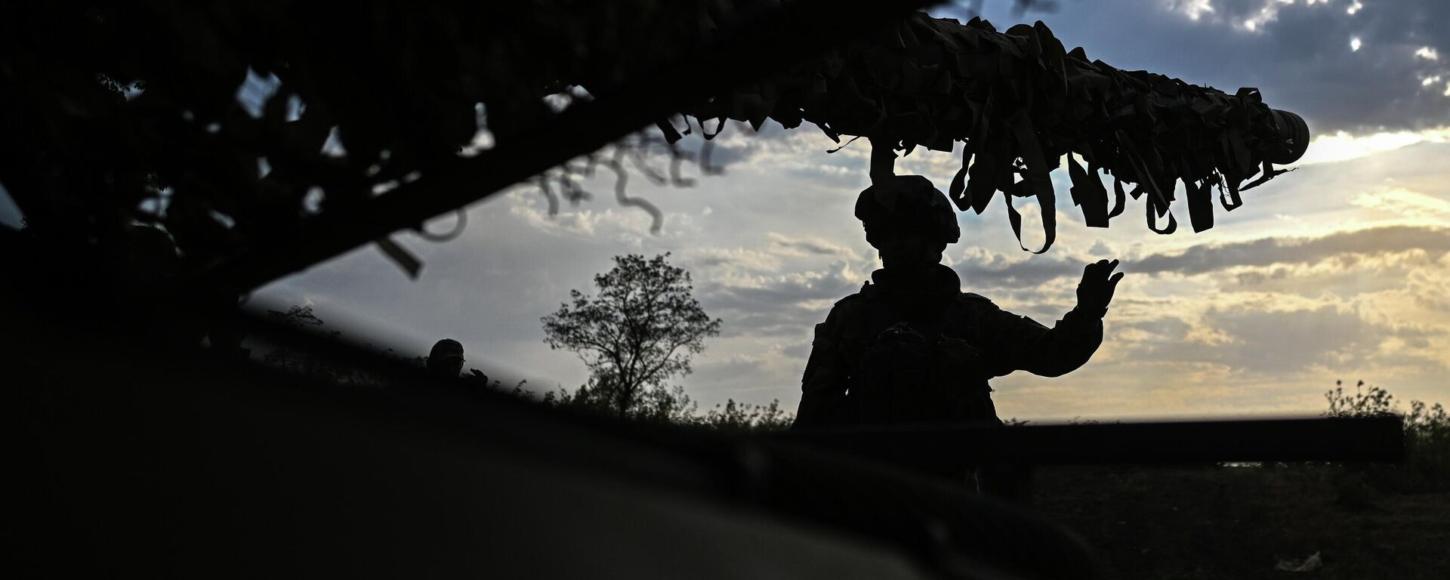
> Camera-to-silhouetted soldier at (x=931, y=326) range, in m?
3.98 m
> Which is at a greater distance from the camera, the soldier's helmet at (x=906, y=211) or the point at (x=461, y=182)?
The soldier's helmet at (x=906, y=211)
> Please report the distance between the lens and the point at (x=158, y=47). (Unit: m)
1.75 m
